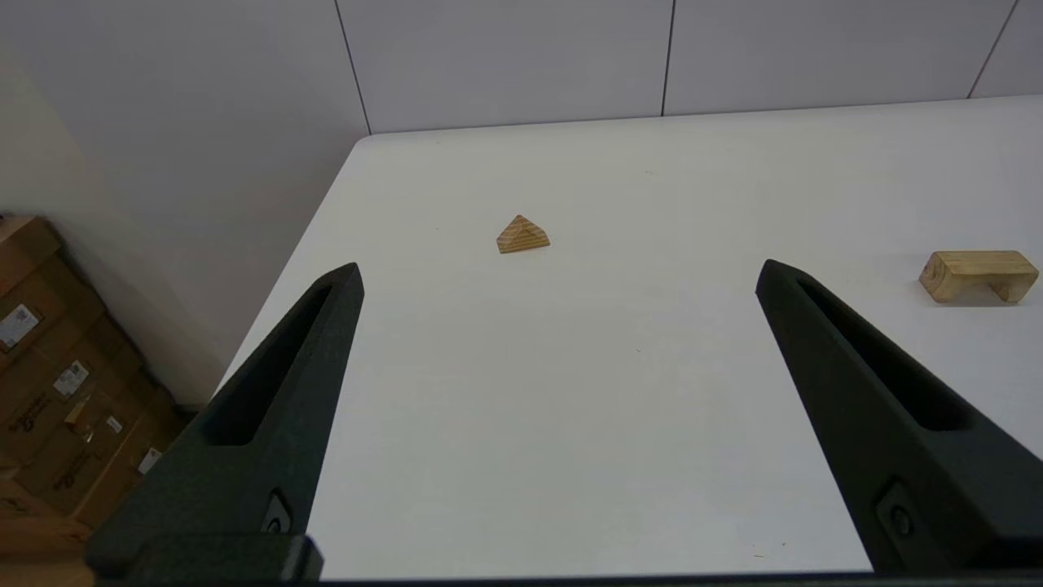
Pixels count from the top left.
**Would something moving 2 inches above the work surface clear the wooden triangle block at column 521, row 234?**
yes

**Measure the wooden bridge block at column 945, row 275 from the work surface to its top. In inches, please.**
It stands 1.5 inches high.

